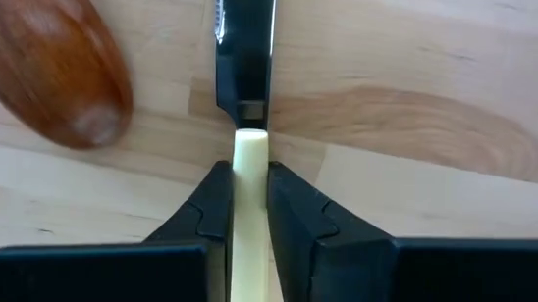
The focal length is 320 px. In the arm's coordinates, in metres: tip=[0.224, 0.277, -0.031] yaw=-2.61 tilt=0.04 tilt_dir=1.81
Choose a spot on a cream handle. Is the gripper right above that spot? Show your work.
Cream handle: pixel (249, 246)
Going straight down, the gripper lands at: (256, 178)
Offset right in the image: about -0.004 m
Offset up in the image: about -0.003 m
Image right, in the arm's axes = (cos(yaw), sin(yaw)) = (cos(-2.61), sin(-2.61)) = (-0.862, -0.507)
Image up, in the arm's axes = (-sin(yaw), cos(yaw)) = (0.507, -0.862)
Move = offset right * image right + offset up * image up = -0.004 * (-0.862, -0.507) + (-0.003) * (0.507, -0.862) = (0.002, 0.005) m
Target = tip + move = (0.224, 0.277) + (0.002, 0.005) = (0.226, 0.282) m
Length of the move = sqrt(0.002^2 + 0.005^2) = 0.005 m
Lined up (within 0.02 m)? 0.005 < 0.02, so yes
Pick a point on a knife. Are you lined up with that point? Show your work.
Knife: pixel (242, 56)
Going straight down, the gripper lands at: (256, 178)
Offset right in the image: about -0.007 m
Offset up in the image: about 0.046 m
Image right, in the arm's axes = (cos(yaw), sin(yaw)) = (cos(-2.61), sin(-2.61)) = (-0.862, -0.507)
Image up, in the arm's axes = (-sin(yaw), cos(yaw)) = (0.507, -0.862)
Move = offset right * image right + offset up * image up = -0.007 * (-0.862, -0.507) + 0.046 * (0.507, -0.862) = (0.029, -0.036) m
Target = tip + move = (0.224, 0.277) + (0.029, -0.036) = (0.253, 0.241) m
Length of the move = sqrt(0.029^2 + (-0.036)^2) = 0.046 m
Lined up (within 0.02 m)? 0.046 >= 0.02, so no
